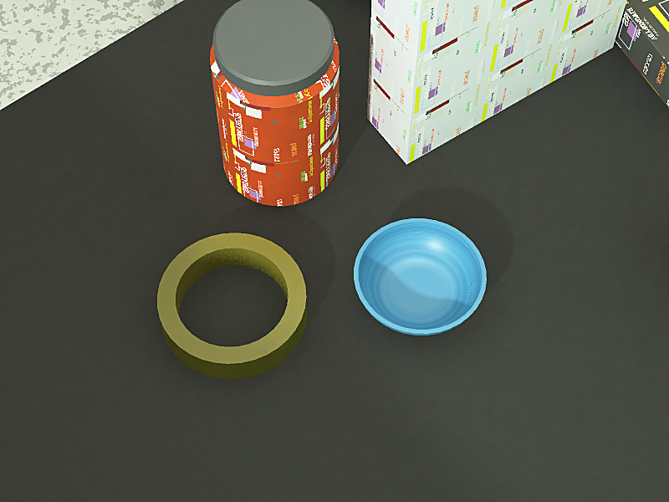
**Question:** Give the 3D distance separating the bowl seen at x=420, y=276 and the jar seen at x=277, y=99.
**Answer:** approx 0.167 metres

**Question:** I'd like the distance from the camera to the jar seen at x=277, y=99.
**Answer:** Its depth is about 0.801 metres.

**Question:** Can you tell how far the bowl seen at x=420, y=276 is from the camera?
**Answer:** About 0.875 metres.

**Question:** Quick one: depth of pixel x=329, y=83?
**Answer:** It's about 0.814 metres away.

